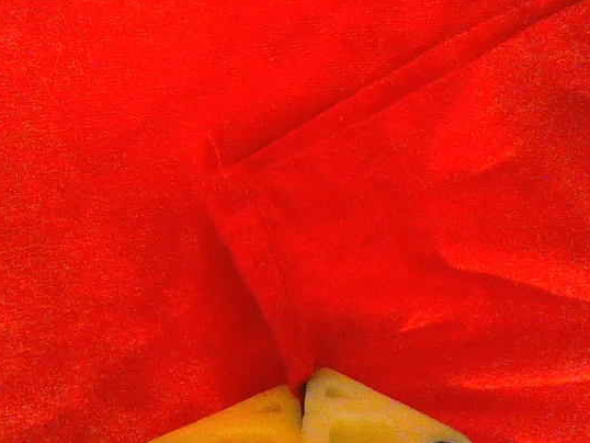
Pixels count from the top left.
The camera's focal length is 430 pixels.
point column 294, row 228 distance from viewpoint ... 9.1 centimetres
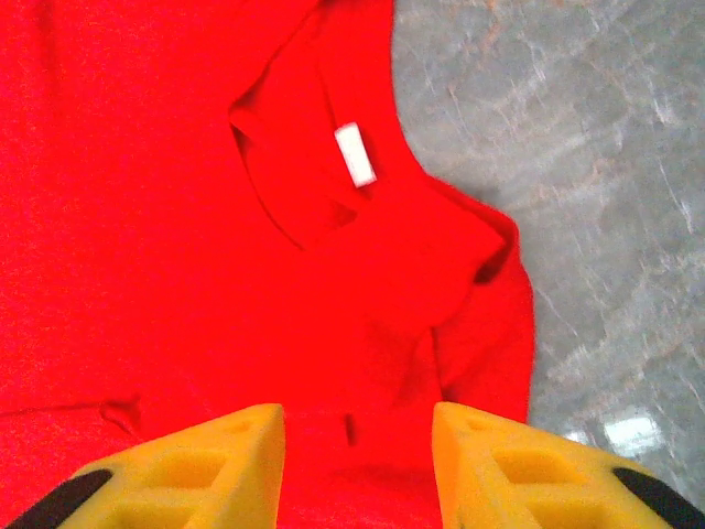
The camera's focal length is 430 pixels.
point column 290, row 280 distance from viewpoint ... 21.2 centimetres
